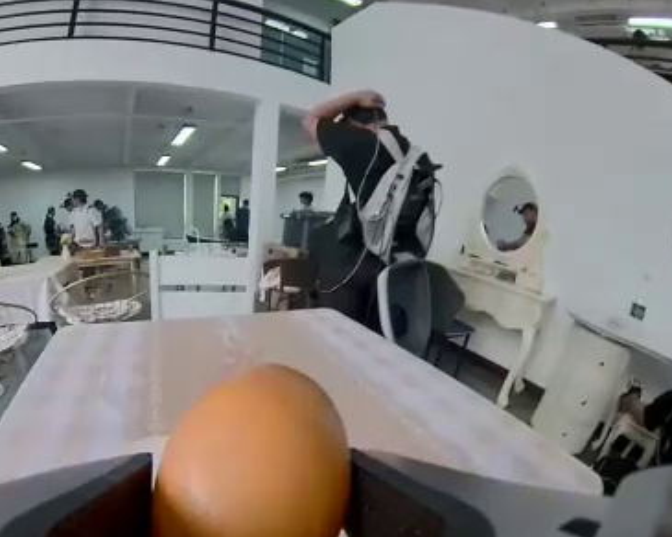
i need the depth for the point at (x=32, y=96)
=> 175.5 centimeters
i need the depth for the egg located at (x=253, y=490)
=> 4.7 centimeters
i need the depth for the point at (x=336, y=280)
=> 128.3 centimeters
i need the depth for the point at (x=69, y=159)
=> 378.1 centimeters
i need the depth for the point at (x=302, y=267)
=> 223.1 centimeters
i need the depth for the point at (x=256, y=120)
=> 306.2 centimeters
